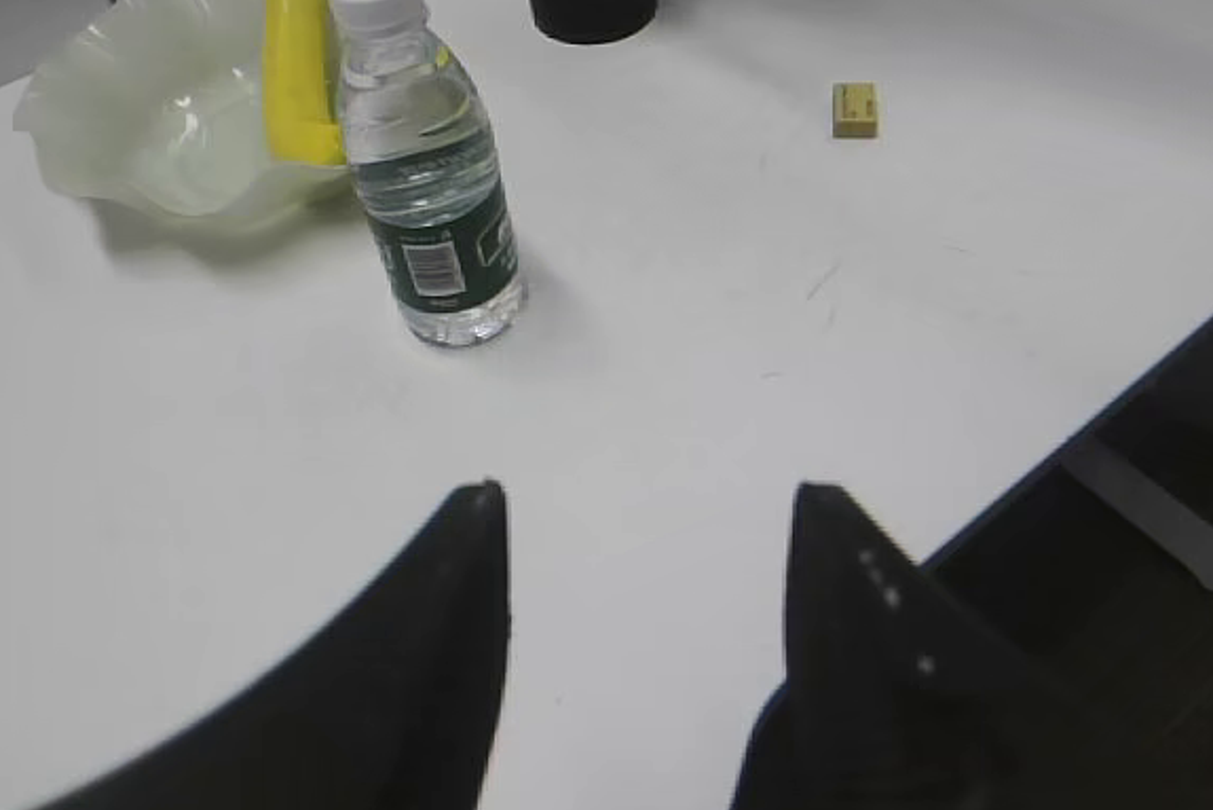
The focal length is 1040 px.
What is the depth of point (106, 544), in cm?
41.2
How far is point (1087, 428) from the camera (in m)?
0.41
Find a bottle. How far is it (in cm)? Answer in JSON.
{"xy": [421, 153], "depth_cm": 38.8}
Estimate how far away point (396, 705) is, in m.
0.07
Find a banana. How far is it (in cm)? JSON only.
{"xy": [299, 121], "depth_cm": 52.5}
